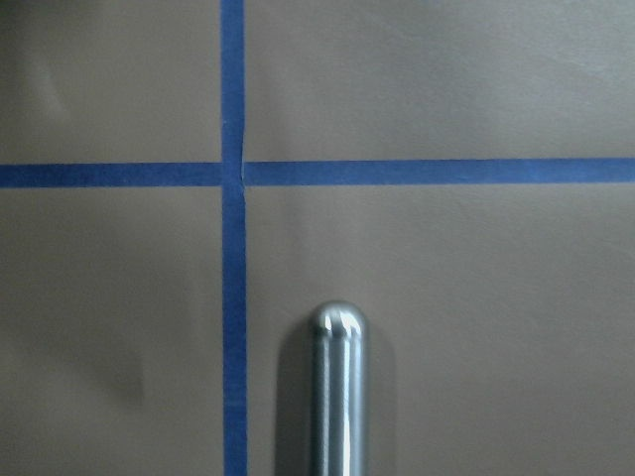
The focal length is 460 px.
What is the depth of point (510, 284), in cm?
18.1
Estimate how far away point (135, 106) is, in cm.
18.9
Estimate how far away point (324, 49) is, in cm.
18.5
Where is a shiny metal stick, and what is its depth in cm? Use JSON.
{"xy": [338, 324], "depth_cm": 16.8}
